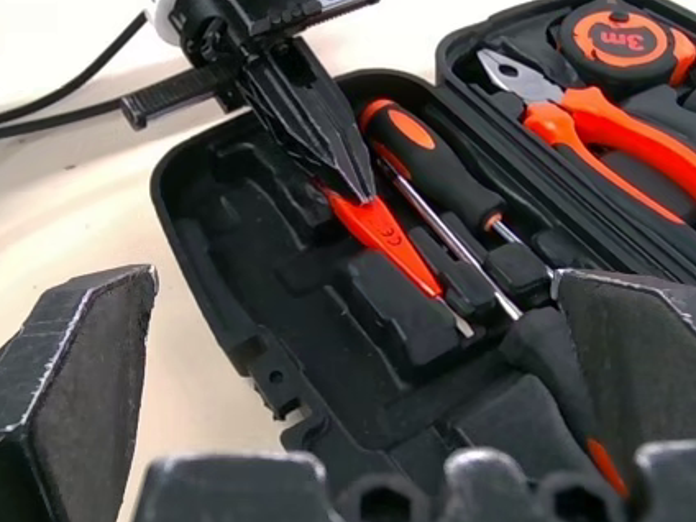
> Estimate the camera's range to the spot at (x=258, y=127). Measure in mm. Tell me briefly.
292 millimetres or so.
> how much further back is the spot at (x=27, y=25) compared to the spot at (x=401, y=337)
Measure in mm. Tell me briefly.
152 millimetres, approximately.
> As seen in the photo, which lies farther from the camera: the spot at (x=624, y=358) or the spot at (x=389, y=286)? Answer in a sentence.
It's the spot at (x=389, y=286).
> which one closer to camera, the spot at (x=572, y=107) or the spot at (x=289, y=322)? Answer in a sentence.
That would be the spot at (x=289, y=322).
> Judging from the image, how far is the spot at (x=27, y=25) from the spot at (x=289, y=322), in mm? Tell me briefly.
Around 273 millimetres, point to point.
